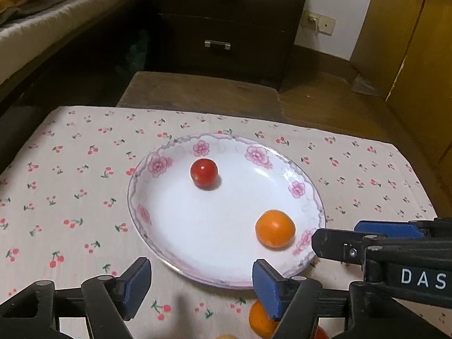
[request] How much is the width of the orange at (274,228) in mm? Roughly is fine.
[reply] 34 mm
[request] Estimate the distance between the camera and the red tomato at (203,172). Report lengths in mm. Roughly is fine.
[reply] 282 mm
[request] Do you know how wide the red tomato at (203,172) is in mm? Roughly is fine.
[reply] 28 mm
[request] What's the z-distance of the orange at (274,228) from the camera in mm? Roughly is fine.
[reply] 241 mm
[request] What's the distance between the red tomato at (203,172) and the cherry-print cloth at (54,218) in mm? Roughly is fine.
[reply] 156 mm
